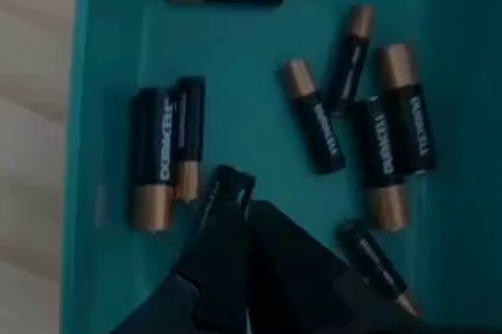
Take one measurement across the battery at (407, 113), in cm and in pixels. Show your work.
Real size ≈ 4.6 cm
Edges: (394, 46), (419, 172)
Size in pixels = √((419 − 394)² + (172 − 46)²) = 128 px
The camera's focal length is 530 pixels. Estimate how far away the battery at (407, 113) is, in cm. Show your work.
Depth = focal length × real size ÷ size in pixels = 530 × 4.6 ÷ 128 = 19.0 cm
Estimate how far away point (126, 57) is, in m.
0.181
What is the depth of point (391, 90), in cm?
19.2
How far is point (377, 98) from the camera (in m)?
0.194
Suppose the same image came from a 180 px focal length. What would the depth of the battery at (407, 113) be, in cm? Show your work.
Depth = focal length × real size ÷ size in pixels = 180 × 4.6 ÷ 128 = 6.5 cm
